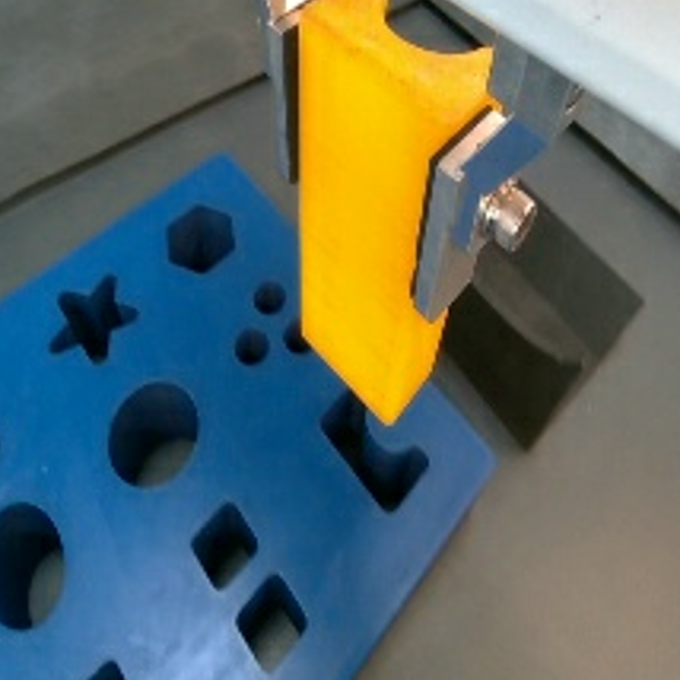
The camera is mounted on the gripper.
depth of the point at 58,74:
14.3 inches
depth of the point at 144,678:
7.7 inches
depth of the point at 144,87:
15.5 inches
depth of the point at 90,90:
14.8 inches
depth of the point at 319,239:
6.3 inches
depth of the point at 195,560:
8.6 inches
estimated 3D distance, the point at 278,506 to the point at 195,560:
1.6 inches
